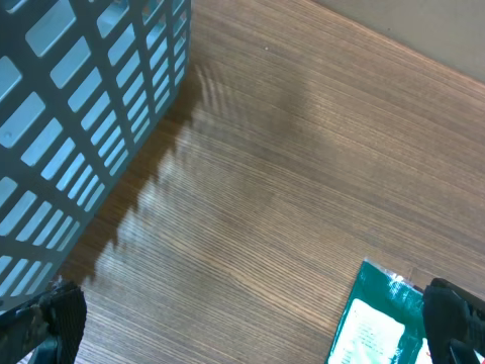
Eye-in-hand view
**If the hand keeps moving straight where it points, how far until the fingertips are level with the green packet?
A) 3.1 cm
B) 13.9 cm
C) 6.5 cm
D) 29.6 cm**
B

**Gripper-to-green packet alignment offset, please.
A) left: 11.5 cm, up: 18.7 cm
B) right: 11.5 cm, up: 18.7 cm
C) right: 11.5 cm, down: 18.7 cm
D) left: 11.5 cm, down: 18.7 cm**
C

